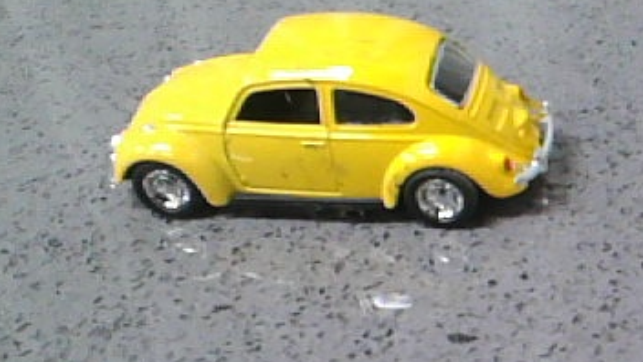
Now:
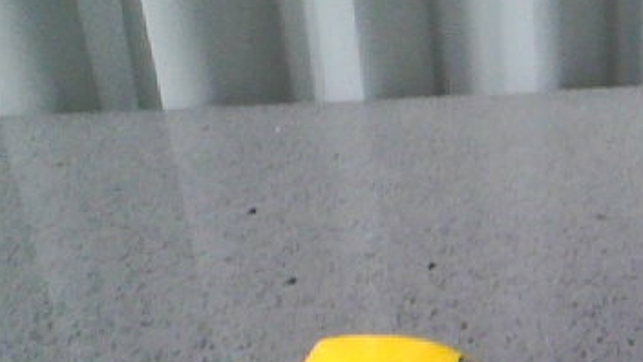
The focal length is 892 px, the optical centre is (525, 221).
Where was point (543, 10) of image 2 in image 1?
out of view
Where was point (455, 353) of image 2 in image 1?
[436, 33]
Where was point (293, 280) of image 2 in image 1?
out of view
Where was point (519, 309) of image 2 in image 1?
[510, 12]
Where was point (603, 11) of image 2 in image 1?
out of view
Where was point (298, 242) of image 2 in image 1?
out of view
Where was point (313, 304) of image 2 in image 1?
[280, 8]
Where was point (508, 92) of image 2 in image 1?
out of view
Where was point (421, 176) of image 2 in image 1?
out of view
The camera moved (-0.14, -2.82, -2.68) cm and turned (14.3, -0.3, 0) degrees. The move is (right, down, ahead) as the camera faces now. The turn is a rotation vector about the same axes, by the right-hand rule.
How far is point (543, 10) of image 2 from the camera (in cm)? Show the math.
In image 1: out of view, so can't triangulate
Estimated depth ≈ 64.5 cm
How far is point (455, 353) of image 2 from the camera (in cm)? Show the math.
In image 1: (436, 33)
Lens distortion: small
Without the rotation = (436, 33) rotated by (-14.3, 0.3, 0) degrees = (443, 258)
Parallax in y = 258 - 353 = -95 px
Pixels from centre = 258 - 221 = 37 px
Depth = (focal length * move down - pixels from centre * move ahead) / parallax = (892 * (-2.82) - 37 * (-2.68)) / (-95) = (-2515.44 - (-99.16)) / (-95) = -2416.28 / (-95) = 25.4 cm
